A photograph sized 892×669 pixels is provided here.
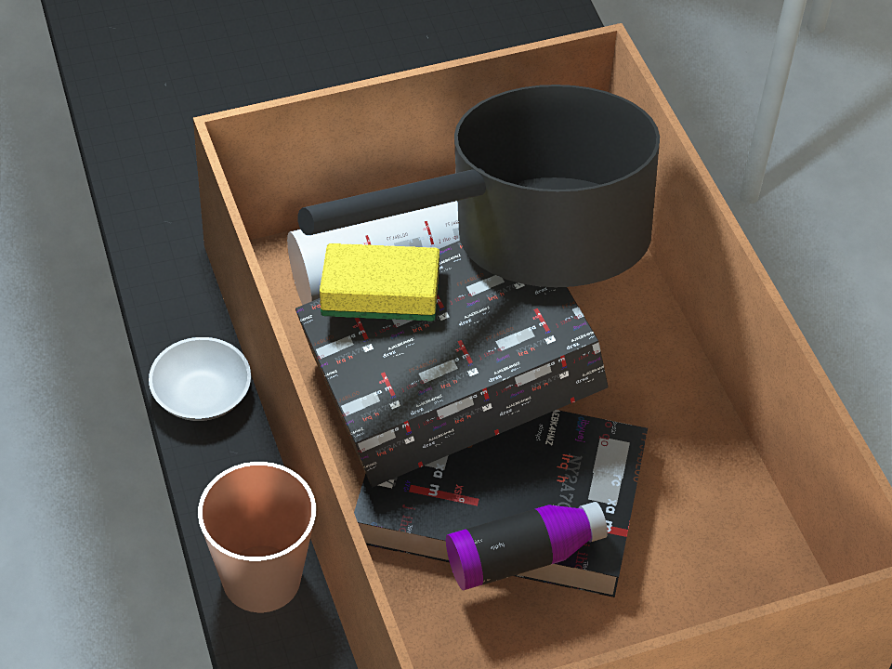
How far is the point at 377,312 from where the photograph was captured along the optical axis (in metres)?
1.65

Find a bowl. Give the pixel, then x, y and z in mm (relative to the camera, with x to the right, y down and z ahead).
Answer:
[200, 378], at (-216, 39, 1738)

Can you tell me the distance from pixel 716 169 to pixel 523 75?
3.641 feet

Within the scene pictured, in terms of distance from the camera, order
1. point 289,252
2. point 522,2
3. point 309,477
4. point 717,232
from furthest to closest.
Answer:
point 522,2 > point 289,252 > point 717,232 > point 309,477

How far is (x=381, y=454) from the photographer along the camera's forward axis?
5.285ft

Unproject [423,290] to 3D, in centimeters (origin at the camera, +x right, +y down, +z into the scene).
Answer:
(-1.9, -3.6, 163.2)

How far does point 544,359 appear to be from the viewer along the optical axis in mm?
1607

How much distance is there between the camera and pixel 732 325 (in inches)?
66.86

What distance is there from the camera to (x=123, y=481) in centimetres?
248.7

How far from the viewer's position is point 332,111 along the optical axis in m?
1.74

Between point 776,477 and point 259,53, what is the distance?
0.69 meters

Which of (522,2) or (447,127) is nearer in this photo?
(447,127)

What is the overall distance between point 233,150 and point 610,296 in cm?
36.8

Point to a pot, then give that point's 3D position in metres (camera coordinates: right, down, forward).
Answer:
[538, 156], at (0.081, -0.157, 1.743)

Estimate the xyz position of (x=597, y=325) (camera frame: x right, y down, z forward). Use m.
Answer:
(0.137, -0.008, 1.793)

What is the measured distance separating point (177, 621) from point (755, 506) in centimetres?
92.4

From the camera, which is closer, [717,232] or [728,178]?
[717,232]

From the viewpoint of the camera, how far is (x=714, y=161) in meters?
2.87

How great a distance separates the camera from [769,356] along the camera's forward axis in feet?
5.37
